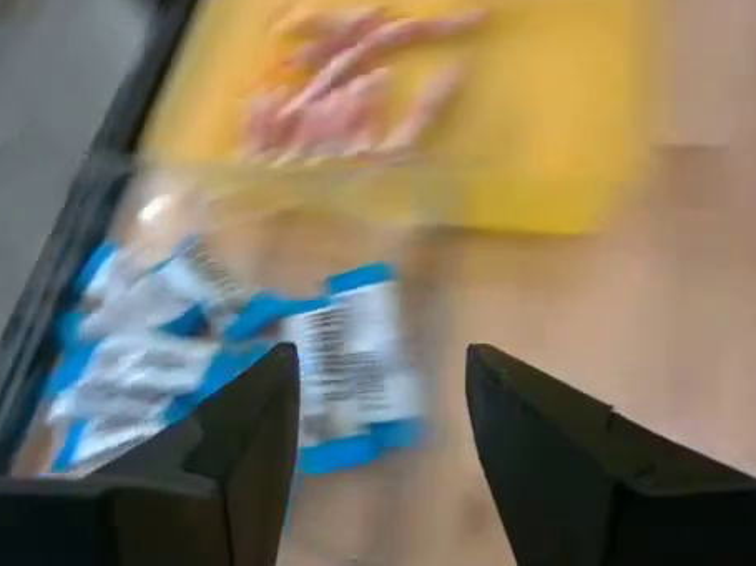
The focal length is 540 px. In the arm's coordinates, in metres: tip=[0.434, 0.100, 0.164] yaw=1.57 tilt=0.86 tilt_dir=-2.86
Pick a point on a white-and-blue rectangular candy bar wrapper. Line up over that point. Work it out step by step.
White-and-blue rectangular candy bar wrapper: pixel (361, 289)
Going straight down, the gripper lands at: (470, 463)
Gap right in the picture ≈ -0.045 m
Gap up in the picture ≈ 0.087 m
Picture right, in the arm's axes = (cos(yaw), sin(yaw)) = (cos(1.57), sin(1.57)) = (0.001, 1.000)
Picture up, in the arm's axes = (-sin(yaw), cos(yaw)) = (-1.000, 0.001)
Move = gap right · picture right + gap up · picture up = -0.045 · (0.001, 1.000) + 0.087 · (-1.000, 0.001) = (-0.087, -0.045) m
Goal = tip + move = (0.434, 0.100) + (-0.087, -0.045) = (0.347, 0.055) m
Length of the move = √((-0.087)² + (-0.045)²) = 0.098 m
Lined up already (within 0.02 m)? 0.098 ≥ 0.02, so no
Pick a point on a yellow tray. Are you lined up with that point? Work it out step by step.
Yellow tray: pixel (535, 145)
Going straight down, the gripper lands at: (470, 463)
Gap right in the picture ≈ 0.055 m
Gap up in the picture ≈ 0.162 m
Picture right, in the arm's axes = (cos(yaw), sin(yaw)) = (cos(1.57), sin(1.57)) = (0.001, 1.000)
Picture up, in the arm's axes = (-sin(yaw), cos(yaw)) = (-1.000, 0.001)
Move = gap right · picture right + gap up · picture up = 0.055 · (0.001, 1.000) + 0.162 · (-1.000, 0.001) = (-0.162, 0.055) m
Goal = tip + move = (0.434, 0.100) + (-0.162, 0.055) = (0.272, 0.155) m
Length of the move = √((-0.162)² + 0.055²) = 0.171 m
Lined up (within 0.02 m)? 0.171 ≥ 0.02, so no
